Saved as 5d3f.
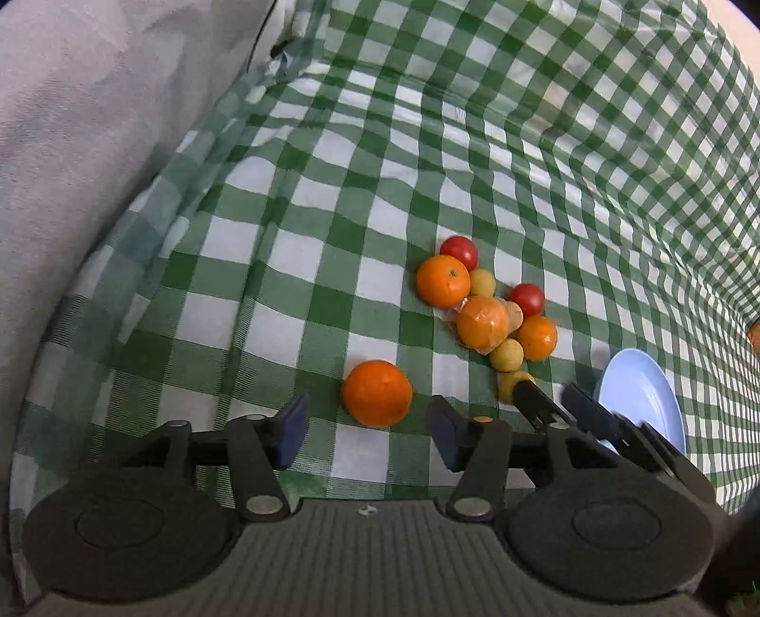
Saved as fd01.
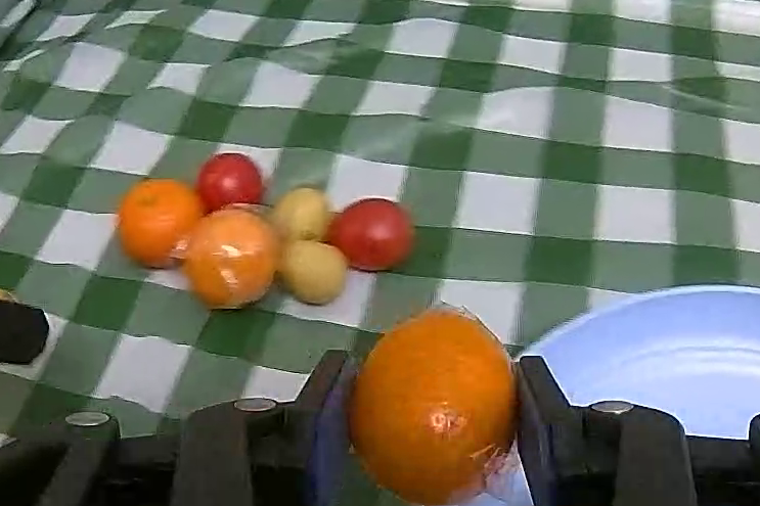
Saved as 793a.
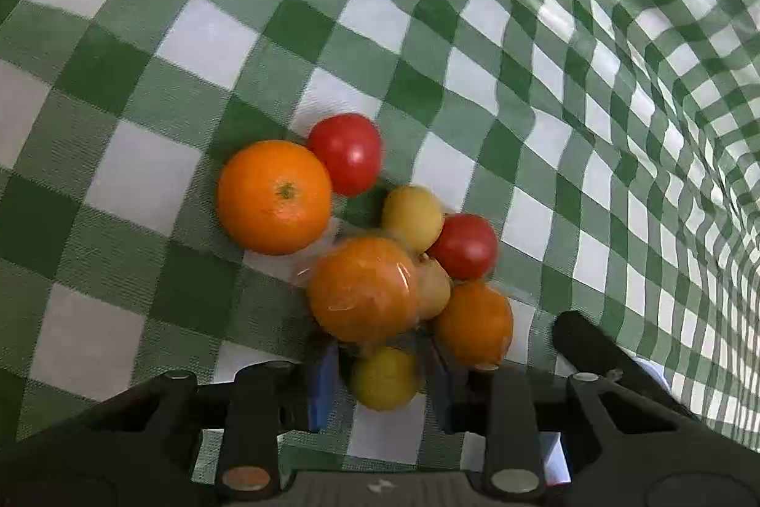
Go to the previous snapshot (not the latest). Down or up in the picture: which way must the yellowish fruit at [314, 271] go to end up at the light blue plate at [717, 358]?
down
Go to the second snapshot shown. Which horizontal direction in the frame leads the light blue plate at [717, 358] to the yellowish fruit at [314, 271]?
left
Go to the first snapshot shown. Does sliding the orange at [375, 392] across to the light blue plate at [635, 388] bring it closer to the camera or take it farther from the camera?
farther
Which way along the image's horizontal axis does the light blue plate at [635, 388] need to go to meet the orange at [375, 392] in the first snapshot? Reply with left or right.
left
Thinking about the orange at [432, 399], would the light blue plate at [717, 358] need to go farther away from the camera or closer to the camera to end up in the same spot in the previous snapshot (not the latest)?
closer
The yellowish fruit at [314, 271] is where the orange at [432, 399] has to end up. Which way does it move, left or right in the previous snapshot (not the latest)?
left
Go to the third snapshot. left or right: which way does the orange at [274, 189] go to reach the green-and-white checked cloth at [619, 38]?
right
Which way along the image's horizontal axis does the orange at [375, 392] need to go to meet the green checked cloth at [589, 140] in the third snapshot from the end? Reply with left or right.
right
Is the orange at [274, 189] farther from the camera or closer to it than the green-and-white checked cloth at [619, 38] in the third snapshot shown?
closer
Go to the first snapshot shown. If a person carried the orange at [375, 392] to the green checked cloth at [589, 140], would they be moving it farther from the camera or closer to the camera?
farther
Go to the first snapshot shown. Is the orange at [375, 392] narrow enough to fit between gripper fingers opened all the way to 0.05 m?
yes
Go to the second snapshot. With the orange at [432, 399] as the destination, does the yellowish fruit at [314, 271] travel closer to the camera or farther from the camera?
closer
